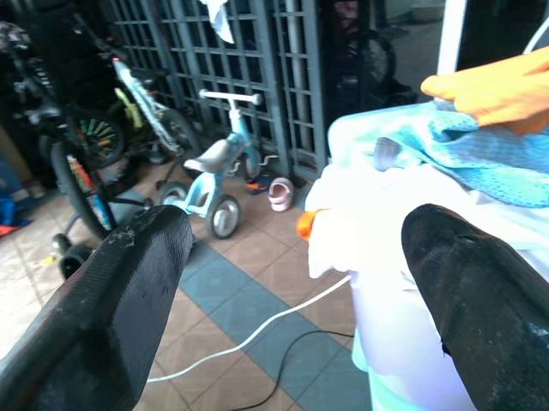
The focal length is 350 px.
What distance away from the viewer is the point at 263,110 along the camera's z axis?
4.988 feet

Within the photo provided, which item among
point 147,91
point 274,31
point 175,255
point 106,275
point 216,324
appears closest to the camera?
point 106,275

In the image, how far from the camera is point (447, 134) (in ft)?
1.20

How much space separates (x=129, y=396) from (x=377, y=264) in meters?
0.30

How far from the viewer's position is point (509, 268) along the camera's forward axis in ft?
0.21

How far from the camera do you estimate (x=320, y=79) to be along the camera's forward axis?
48.60 inches

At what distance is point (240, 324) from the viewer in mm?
1028

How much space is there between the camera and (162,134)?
166.6 cm

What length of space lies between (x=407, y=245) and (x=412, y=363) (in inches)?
16.20

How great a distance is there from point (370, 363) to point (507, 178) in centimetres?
36.4

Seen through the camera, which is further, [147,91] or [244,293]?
[147,91]

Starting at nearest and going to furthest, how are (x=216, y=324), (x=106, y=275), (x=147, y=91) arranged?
1. (x=106, y=275)
2. (x=216, y=324)
3. (x=147, y=91)

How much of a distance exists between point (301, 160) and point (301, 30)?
20.42 inches

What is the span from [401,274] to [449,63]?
0.95 m

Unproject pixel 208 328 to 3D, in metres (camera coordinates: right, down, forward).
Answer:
(-0.207, 0.372, 1.035)

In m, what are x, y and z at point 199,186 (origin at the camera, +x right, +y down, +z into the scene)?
(-0.310, -0.067, 1.388)

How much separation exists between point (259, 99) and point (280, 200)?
39.4 cm

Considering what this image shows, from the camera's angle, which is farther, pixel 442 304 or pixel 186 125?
pixel 186 125

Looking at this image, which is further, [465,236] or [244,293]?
[244,293]

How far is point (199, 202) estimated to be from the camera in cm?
138.7

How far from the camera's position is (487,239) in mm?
73

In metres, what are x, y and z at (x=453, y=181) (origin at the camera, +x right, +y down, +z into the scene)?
(0.163, -0.020, 0.325)

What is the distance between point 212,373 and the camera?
3.053ft
